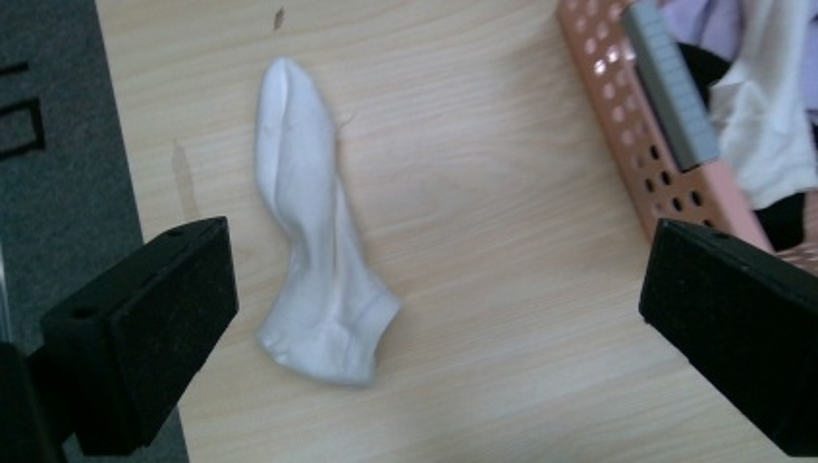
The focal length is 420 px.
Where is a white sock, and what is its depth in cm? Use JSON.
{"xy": [336, 305], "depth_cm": 24.4}
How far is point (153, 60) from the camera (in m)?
0.264
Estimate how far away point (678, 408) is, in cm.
24.0
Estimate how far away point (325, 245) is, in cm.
24.2
